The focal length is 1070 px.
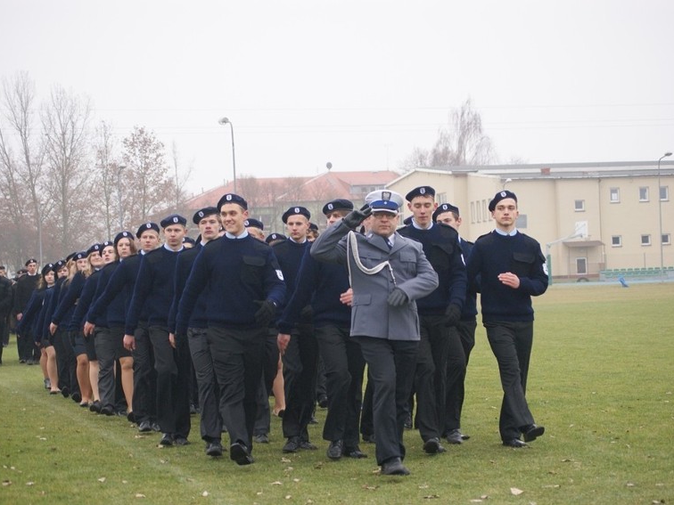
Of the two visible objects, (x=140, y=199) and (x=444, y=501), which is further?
(x=140, y=199)

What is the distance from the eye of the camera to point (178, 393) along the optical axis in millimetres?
11160

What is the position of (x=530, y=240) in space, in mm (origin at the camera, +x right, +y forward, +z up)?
(1911, 10536, 114)

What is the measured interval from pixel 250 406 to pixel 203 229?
2.27 metres

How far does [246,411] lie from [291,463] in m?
0.65

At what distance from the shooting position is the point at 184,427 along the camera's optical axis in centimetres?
1118

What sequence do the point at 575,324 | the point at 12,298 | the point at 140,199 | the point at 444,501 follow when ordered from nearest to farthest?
the point at 444,501 < the point at 12,298 < the point at 575,324 < the point at 140,199

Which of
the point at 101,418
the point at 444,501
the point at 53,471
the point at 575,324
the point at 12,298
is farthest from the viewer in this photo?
the point at 575,324

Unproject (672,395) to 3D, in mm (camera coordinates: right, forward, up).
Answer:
(4180, 13315, -1788)

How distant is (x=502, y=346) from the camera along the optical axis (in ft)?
33.2

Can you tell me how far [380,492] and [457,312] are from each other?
252 cm

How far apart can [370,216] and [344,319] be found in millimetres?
1075

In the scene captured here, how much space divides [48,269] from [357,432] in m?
11.4

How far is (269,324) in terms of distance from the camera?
434 inches

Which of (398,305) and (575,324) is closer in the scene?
(398,305)

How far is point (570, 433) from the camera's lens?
10.7 metres

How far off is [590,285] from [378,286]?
61.4 meters

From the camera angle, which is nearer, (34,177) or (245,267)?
(245,267)

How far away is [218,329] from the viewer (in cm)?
983

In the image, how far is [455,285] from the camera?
406 inches

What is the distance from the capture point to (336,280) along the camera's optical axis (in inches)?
399

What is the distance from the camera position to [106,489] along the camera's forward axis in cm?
852

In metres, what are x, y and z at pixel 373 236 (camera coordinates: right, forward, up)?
(0.31, 9.31, 0.14)
